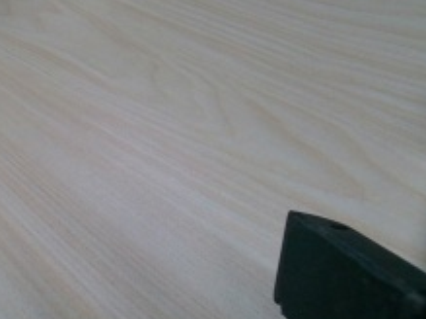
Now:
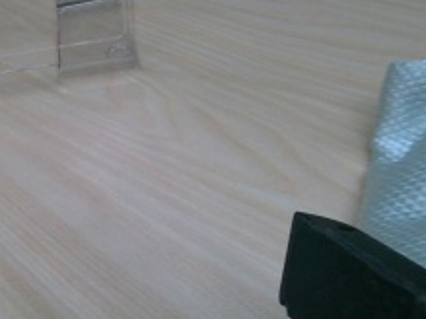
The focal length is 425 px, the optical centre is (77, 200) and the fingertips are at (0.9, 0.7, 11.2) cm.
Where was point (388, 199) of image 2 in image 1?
out of view
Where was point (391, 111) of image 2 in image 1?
out of view
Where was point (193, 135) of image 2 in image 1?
[248, 130]
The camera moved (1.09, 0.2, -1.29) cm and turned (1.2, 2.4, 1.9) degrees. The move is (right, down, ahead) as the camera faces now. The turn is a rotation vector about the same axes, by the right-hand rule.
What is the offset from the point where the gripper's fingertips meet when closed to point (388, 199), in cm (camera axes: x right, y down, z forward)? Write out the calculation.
Same point in image 1: out of view, so can't triangulate
Estimated depth ≈ 14.7 cm
Right of the camera = (x − centre x) × depth / focal length = (388 − 77) × 14.7 / 425 = 10.8 cm
Down from the camera = (y − centre y) × depth / focal length = (199 − 200) × 14.7 / 425 = 0.0 cm
Offset = (right, down, depth) − fingertips = (10.8, 0.0, 14.7) − (0.9, 0.7, 11.2) = (9.9, -0.7, 3.5) cm
Is that point where the fingertips would close? no
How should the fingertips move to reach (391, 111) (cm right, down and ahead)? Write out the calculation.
Same point in image 1: out of view, so can't triangulate
Estimated depth ≈ 17.3 cm
Right of the camera ≈ 13.0 cm
Down from the camera ≈ -3.6 cm
Offset = (right, down, depth) − fingertips = (13.0, -3.6, 17.3) − (0.9, 0.7, 11.2) = (12.1, -4.3, 6.1) cm
Is that point where the fingertips would close? no
